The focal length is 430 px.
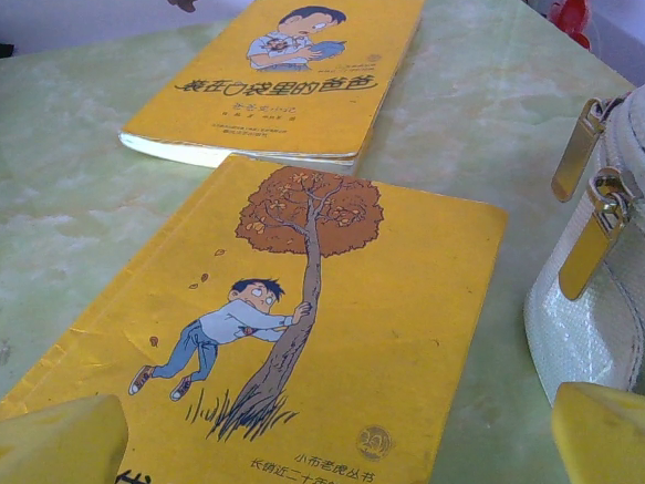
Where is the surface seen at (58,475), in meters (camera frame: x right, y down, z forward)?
(-0.045, 0.040, 0.074)

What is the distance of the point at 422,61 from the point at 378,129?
84 millimetres

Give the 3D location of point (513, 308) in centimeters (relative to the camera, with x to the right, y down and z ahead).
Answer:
(7.7, 2.7, 17.2)

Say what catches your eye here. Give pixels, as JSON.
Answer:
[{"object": "white zipped case", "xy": [625, 274]}]

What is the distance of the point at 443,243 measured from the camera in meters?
0.172

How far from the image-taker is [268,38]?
316mm

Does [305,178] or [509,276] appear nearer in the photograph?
[509,276]

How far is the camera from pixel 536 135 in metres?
0.241

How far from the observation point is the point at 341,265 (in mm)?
173

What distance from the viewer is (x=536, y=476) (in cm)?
13.4

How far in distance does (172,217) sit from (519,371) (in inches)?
6.45

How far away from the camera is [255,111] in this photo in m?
0.254

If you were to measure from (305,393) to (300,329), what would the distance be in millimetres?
24

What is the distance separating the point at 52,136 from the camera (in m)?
0.278

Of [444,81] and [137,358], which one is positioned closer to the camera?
[137,358]

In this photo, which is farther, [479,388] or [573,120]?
[573,120]

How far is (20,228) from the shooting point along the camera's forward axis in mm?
226

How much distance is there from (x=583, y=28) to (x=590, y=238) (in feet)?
1.190
